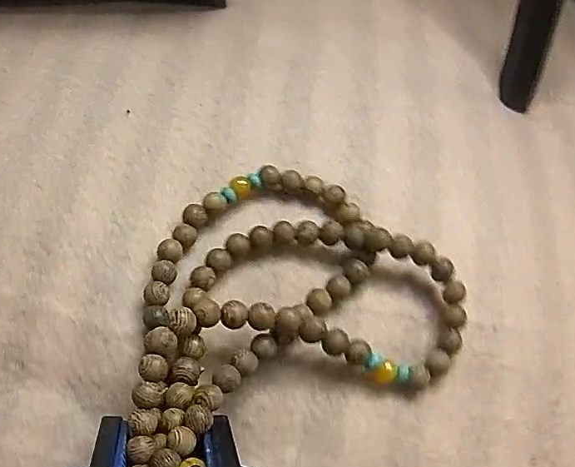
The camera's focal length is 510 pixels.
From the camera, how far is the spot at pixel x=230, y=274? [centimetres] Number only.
13.6
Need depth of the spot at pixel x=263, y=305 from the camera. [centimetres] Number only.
12.6
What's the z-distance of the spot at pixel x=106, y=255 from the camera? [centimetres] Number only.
13.5
